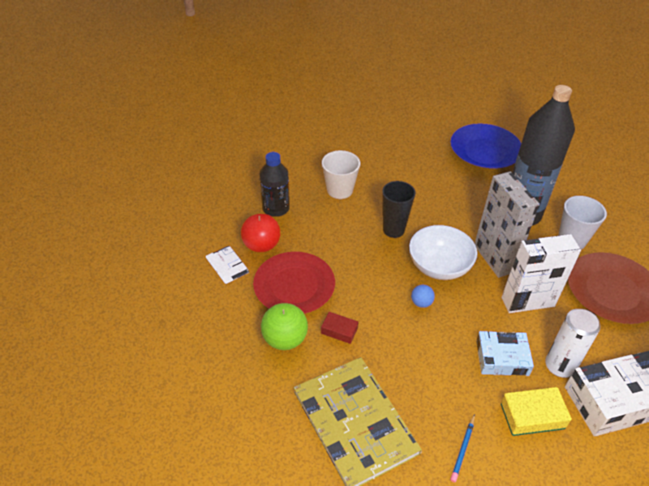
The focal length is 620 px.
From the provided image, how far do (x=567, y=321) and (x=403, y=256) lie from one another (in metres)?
0.366

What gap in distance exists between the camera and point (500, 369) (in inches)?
42.26

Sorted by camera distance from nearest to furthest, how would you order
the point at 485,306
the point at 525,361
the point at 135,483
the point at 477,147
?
the point at 135,483 < the point at 525,361 < the point at 485,306 < the point at 477,147

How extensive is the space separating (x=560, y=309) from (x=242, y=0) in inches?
56.54

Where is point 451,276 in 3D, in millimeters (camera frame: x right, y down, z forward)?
(241, 64, 1186)

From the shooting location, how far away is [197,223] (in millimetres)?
1330

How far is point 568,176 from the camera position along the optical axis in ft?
4.752

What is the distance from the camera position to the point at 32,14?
194.9 centimetres

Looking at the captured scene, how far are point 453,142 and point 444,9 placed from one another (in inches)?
28.45

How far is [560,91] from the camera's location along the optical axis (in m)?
1.135

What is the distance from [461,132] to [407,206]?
393 mm

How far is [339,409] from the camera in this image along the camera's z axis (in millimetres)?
1019

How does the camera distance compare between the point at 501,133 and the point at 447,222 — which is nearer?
the point at 447,222

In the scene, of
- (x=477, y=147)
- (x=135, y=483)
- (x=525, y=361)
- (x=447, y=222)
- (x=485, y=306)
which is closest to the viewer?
(x=135, y=483)

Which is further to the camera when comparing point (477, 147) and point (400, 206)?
point (477, 147)

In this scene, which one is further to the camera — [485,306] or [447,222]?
[447,222]

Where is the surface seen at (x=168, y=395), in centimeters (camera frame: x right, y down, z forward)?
(-26.3, 25.7, 105.0)

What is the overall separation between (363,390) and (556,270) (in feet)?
1.320

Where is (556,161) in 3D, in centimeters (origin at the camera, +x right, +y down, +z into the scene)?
(45.0, -15.8, 120.9)

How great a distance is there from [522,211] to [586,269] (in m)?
0.245

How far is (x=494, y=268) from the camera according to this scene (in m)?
1.241

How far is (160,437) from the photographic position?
99.9 cm

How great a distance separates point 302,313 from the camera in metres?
1.093
